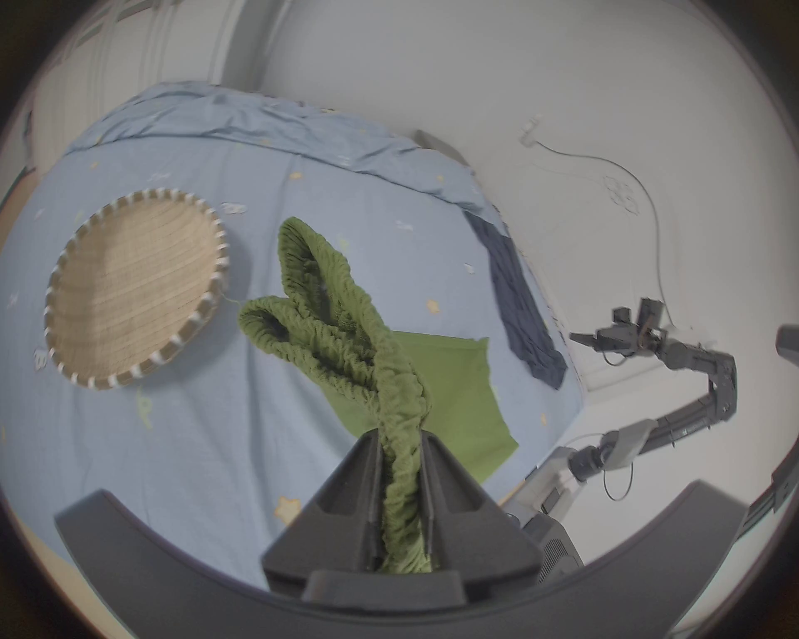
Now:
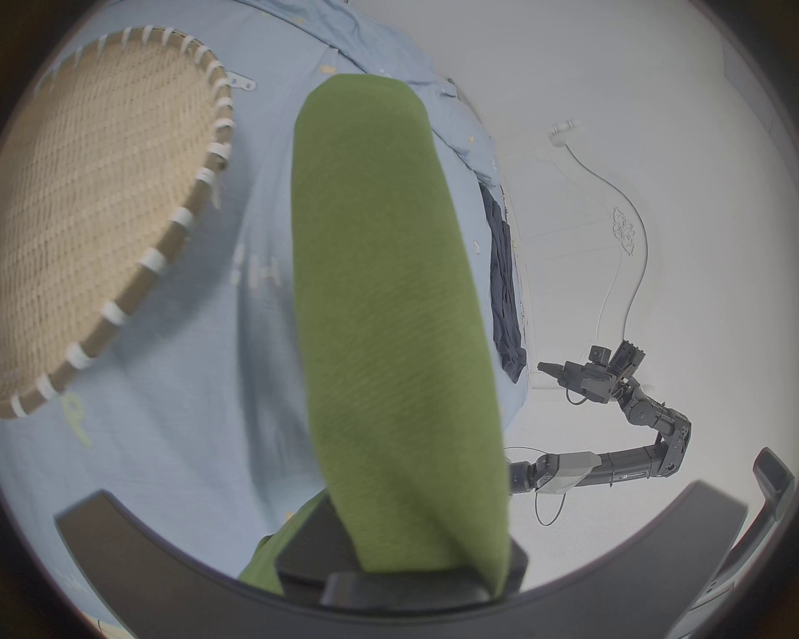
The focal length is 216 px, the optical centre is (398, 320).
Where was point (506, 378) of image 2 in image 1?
[543, 386]
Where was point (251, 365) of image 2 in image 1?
[256, 381]
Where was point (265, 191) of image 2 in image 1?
[259, 275]
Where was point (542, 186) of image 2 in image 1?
[531, 189]
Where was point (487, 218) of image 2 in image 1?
[479, 239]
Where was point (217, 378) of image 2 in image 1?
[235, 388]
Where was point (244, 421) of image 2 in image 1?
[250, 417]
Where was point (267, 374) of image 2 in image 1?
[267, 387]
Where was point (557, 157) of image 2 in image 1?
[534, 156]
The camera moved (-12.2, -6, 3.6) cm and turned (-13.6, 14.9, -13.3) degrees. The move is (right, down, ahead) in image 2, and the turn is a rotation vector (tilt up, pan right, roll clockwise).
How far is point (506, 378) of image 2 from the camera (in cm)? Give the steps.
In image 1: (543, 386)
Lens distortion: too large to triangulate
Depth ≈ 64.2 cm
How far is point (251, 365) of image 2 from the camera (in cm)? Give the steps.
In image 1: (256, 381)
Lens distortion: too large to triangulate
Depth ≈ 14.9 cm
